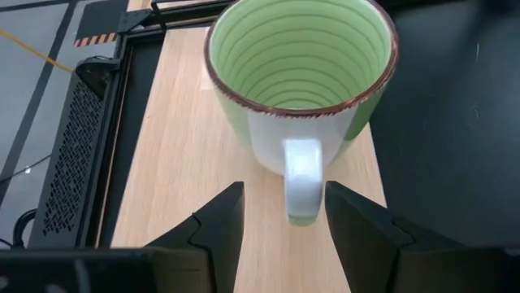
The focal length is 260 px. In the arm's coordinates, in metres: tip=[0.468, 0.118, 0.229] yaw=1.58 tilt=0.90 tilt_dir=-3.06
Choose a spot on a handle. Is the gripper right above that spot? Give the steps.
Handle: at (302, 149)
Where the gripper would land: (286, 195)
Offset right in the image ≈ 0.008 m
Offset up in the image ≈ 0.015 m
Image right, in the arm's axes = (cos(yaw), sin(yaw)) = (cos(1.58), sin(1.58)) = (-0.009, 1.000)
Image up, in the arm's axes = (-sin(yaw), cos(yaw)) = (-1.000, -0.009)
Move = offset right × image right + offset up × image up = 0.008 × (-0.009, 1.000) + 0.015 × (-1.000, -0.009) = (-0.015, 0.008) m
Target = tip + move = (0.468, 0.118) + (-0.015, 0.008) = (0.453, 0.126) m
Distance to move = √((-0.015)² + 0.008²) = 0.017 m
Lined up (within 0.02 m)? 0.017 < 0.02, so yes
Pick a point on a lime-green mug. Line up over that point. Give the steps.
Lime-green mug: at (301, 54)
Where the gripper would land: (286, 195)
Offset right in the image ≈ 0.013 m
Offset up in the image ≈ 0.091 m
Image right, in the arm's axes = (cos(yaw), sin(yaw)) = (cos(1.58), sin(1.58)) = (-0.009, 1.000)
Image up, in the arm's axes = (-sin(yaw), cos(yaw)) = (-1.000, -0.009)
Move = offset right × image right + offset up × image up = 0.013 × (-0.009, 1.000) + 0.091 × (-1.000, -0.009) = (-0.091, 0.012) m
Target = tip + move = (0.468, 0.118) + (-0.091, 0.012) = (0.377, 0.130) m
Distance to move = √((-0.091)² + 0.012²) = 0.092 m
Already lined up (within 0.02 m)? 0.092 ≥ 0.02, so no
